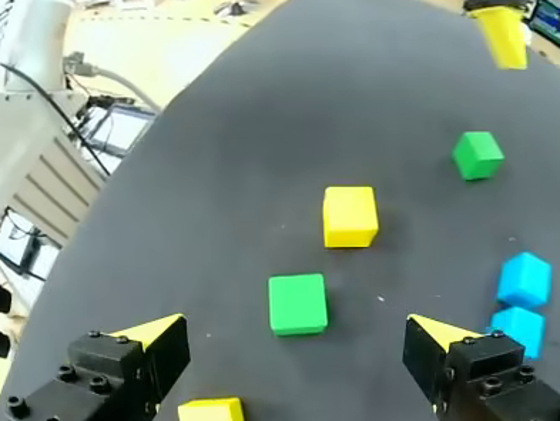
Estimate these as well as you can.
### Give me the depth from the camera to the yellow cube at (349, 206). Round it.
Maybe 19 cm.

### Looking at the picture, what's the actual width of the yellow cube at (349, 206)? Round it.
The yellow cube at (349, 206): about 3 cm.

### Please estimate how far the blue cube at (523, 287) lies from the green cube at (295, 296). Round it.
My estimate is 15 cm.

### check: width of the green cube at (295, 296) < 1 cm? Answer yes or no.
no

